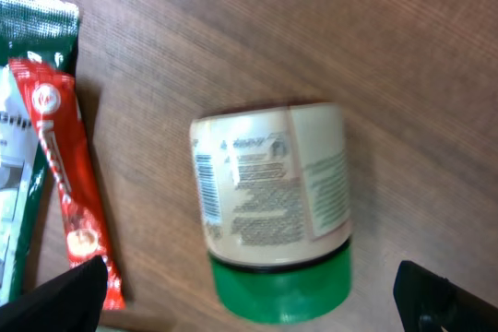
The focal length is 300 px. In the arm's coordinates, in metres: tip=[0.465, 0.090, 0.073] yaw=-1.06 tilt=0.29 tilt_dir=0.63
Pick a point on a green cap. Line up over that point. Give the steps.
Green cap: pixel (273, 298)
Where the gripper would land: (252, 247)
Gap right in the picture ≈ 0.008 m
Gap up in the picture ≈ -0.021 m
Picture right, in the arm's axes = (cos(yaw), sin(yaw)) = (cos(-1.06), sin(-1.06)) = (0.489, -0.872)
Picture up, in the arm's axes = (-sin(yaw), cos(yaw)) = (0.872, 0.489)
Move = gap right × picture right + gap up × picture up = 0.008 × (0.489, -0.872) + (-0.021) × (0.872, 0.489) = (-0.014, -0.017) m
New position = tip + move = (0.465, 0.090) + (-0.014, -0.017) = (0.451, 0.073) m
Distance to move = √((-0.014)² + (-0.017)²) = 0.022 m
Lined up already (within 0.02 m)? 0.022 ≥ 0.02, so no
